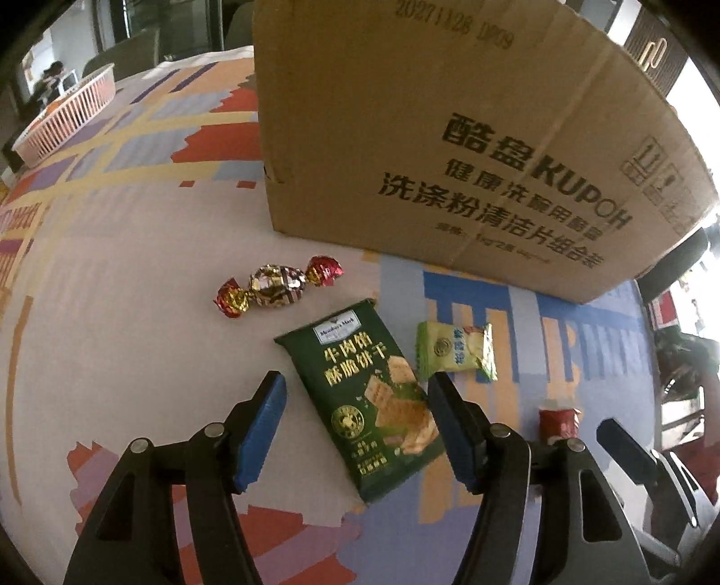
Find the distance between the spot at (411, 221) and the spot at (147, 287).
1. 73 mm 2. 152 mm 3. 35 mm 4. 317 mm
2.
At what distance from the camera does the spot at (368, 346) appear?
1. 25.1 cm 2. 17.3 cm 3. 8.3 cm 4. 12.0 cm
4.
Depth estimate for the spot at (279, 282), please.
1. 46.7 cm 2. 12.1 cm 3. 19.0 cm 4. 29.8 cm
2.
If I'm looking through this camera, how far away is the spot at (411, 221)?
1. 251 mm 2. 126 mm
2.
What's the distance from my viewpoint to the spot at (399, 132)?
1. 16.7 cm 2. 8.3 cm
2.
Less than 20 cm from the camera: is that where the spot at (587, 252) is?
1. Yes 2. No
1.
